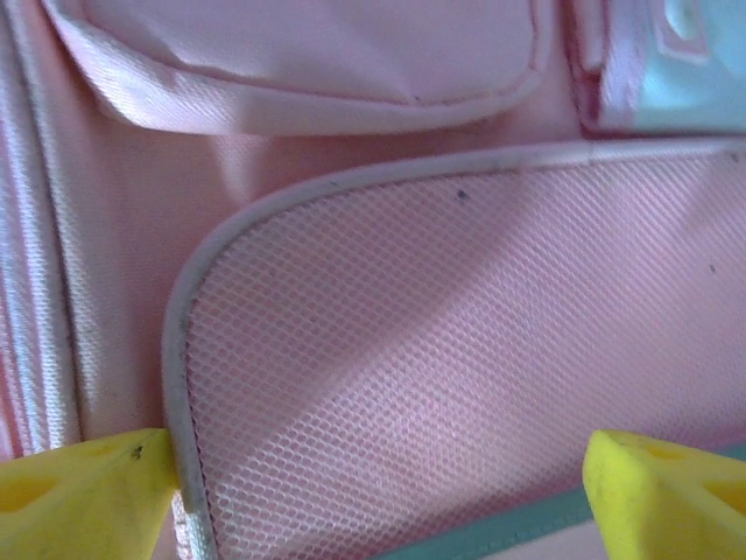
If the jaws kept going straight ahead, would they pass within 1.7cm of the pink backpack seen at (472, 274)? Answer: No.
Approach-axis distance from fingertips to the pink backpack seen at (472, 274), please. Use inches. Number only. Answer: 1.1
